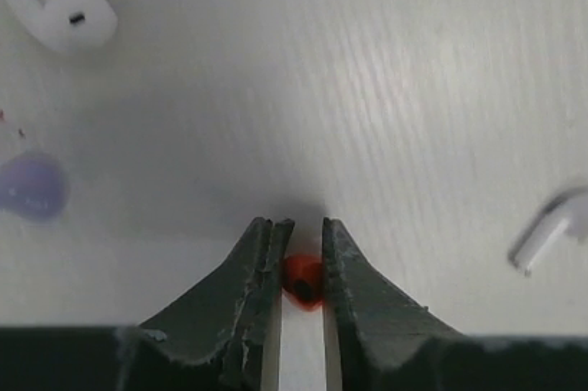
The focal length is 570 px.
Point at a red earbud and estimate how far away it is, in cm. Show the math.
Location: (304, 270)
Endpoints: (302, 255), (302, 308)
Apparent span = 308 - 255 = 53 px
Physical span ≈ 1.3 cm
Depth = focal length · physical span / apparent span = 570 · 1.3 / 53 = 14.0 cm
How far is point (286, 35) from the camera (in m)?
0.141
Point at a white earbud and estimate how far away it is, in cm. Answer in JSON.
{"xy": [76, 19], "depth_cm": 13.2}
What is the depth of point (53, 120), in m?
0.140
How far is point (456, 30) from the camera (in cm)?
14.6
